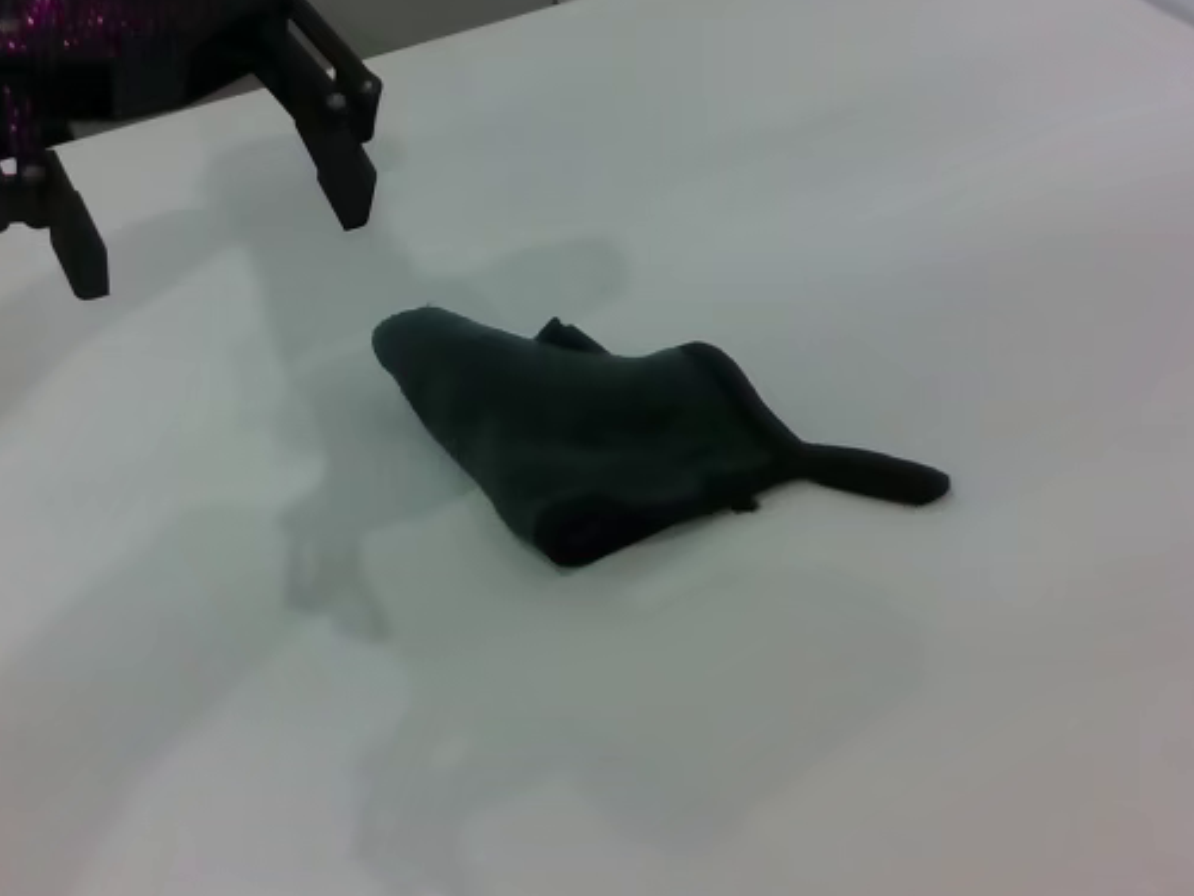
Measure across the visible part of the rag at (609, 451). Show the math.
Actual span ≈ 15.9 cm
Edge pixels: (424, 422), (927, 503)
Span in pixels = √((927 − 424)² + (503 − 422)²) = 509 px
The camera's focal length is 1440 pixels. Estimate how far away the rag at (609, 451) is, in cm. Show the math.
Distance from the camera = focal length × actual span / span in pixels = 1440 × 15.9 / 509 = 45.0 cm
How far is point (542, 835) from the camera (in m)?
0.36
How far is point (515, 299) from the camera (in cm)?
54.2
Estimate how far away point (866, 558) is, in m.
0.41
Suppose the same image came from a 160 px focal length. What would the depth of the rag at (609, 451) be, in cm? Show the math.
Distance from the camera = focal length × actual span / span in pixels = 160 × 15.9 / 509 = 5.0 cm
